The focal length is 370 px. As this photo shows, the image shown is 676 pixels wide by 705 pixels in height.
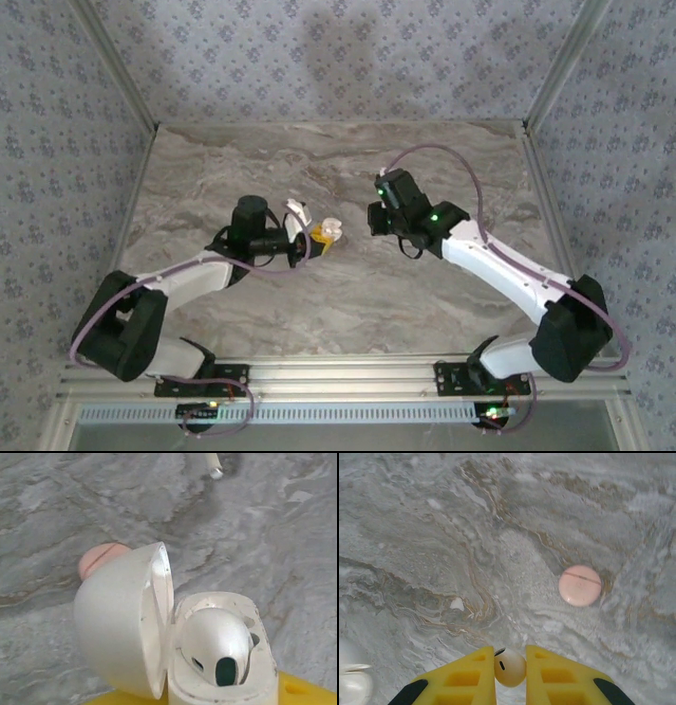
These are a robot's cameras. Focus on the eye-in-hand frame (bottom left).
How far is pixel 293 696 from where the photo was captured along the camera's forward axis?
6.9 cm

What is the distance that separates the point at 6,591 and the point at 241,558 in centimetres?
20.1

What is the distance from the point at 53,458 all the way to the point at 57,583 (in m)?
0.20

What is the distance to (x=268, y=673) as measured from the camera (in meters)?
0.06

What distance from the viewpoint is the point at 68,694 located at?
9.84 inches

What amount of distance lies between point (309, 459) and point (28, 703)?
431 mm

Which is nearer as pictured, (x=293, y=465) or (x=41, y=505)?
(x=41, y=505)

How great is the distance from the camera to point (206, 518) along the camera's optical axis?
1.234ft

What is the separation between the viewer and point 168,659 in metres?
0.07

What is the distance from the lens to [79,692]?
0.823ft

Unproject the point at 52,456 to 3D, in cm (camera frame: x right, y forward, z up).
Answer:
(-13.7, 44.2, 14.6)

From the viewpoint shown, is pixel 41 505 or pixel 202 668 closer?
pixel 202 668

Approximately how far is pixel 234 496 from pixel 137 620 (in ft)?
1.20

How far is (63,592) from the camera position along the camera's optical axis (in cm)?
30.6

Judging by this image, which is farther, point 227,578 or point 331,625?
point 227,578

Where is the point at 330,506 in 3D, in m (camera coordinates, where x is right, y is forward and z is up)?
(0.187, 0.399, 0.084)

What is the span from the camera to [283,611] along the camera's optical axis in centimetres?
29.7

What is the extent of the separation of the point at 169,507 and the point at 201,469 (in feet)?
0.29

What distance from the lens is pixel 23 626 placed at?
28.4 cm

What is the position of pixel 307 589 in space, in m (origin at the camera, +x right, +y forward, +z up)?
(0.124, 0.314, -0.010)

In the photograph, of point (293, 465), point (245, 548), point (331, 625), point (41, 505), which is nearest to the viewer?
point (331, 625)

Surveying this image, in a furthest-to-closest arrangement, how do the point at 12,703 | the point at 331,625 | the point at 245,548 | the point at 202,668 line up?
the point at 245,548 > the point at 331,625 > the point at 12,703 > the point at 202,668

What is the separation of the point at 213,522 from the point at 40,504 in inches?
7.00
